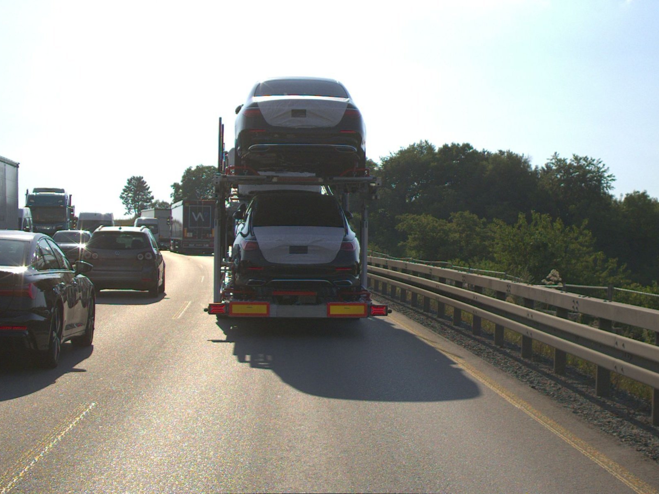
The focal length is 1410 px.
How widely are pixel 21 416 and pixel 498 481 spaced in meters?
4.23

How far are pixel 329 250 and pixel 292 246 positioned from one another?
1.66 feet

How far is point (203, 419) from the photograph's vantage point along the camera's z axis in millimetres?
11364

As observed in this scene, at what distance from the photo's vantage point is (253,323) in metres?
19.5

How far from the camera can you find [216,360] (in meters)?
16.3

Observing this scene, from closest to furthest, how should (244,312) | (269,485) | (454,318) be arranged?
(269,485)
(244,312)
(454,318)

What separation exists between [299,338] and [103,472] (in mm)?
10972

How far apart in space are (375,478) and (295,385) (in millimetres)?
5138

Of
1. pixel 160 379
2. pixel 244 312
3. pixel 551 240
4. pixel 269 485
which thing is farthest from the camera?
pixel 551 240

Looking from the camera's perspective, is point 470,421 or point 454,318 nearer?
point 470,421

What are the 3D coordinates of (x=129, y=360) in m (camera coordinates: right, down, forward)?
(-2.27, 1.28, 16.00)

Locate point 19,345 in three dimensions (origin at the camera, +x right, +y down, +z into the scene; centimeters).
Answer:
(-294, 93, 1335)

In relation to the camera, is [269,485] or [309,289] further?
[309,289]

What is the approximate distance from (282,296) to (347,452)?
10932 millimetres

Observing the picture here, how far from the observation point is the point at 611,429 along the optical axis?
438 inches

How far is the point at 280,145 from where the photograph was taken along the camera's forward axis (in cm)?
1922

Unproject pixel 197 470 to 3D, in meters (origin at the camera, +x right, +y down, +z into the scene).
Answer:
(-0.83, 1.39, 8.85)

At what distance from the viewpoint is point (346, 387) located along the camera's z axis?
13797mm

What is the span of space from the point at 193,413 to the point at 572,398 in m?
3.78

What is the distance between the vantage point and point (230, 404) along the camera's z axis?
40.7 ft

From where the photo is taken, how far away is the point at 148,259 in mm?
30221

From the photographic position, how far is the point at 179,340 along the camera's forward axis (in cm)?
1887

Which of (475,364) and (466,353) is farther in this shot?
(466,353)
